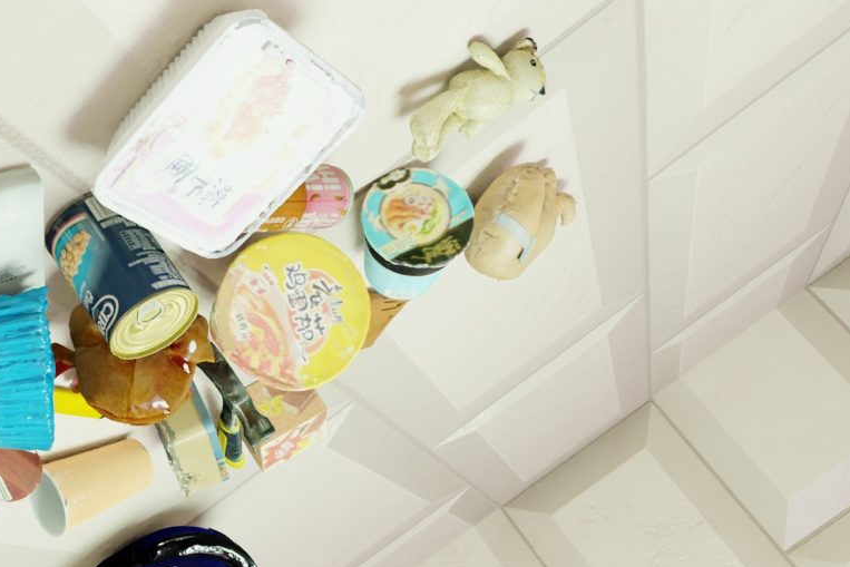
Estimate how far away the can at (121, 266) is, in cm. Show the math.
Edge pixels: (76, 199), (169, 345)
True size ≈ 13.2 cm
Size in pixels = √((169 − 76)² + (345 − 199)²) = 173 px
Focal length ≈ 1020 px
Distance from the camera = focal length × true size ÷ size in pixels = 1020 × 13.2 ÷ 173 = 77.8 cm
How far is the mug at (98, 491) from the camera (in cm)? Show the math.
Edge pixels: (33, 509), (147, 450)
True size ≈ 14.0 cm
Size in pixels = √((147 − 33)² + (509 − 450)²) = 128 px
Distance from the camera = focal length × true size ÷ size in pixels = 1020 × 14.0 ÷ 128 = 111.6 cm
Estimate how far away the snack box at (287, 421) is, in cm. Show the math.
Edge pixels: (262, 384), (262, 470)
True size ≈ 10.5 cm
Size in pixels = 470 − 384 = 86 px
Distance from the camera = focal length × true size ÷ size in pixels = 1020 × 10.5 ÷ 86 = 124.5 cm
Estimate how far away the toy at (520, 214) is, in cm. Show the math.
Edge pixels: (557, 177), (470, 265)
True size ≈ 14.2 cm
Size in pixels = √((557 − 470)² + (265 − 177)²) = 124 px
Distance from the camera = focal length × true size ÷ size in pixels = 1020 × 14.2 ÷ 124 = 116.8 cm
